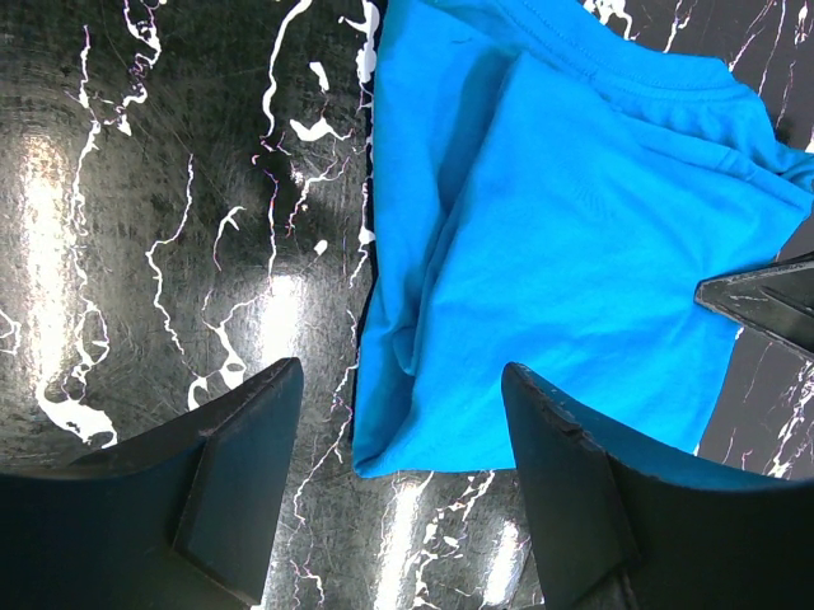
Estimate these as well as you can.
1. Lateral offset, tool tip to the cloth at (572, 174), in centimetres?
7.5 right
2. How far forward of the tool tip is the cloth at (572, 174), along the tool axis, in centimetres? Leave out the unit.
11.0
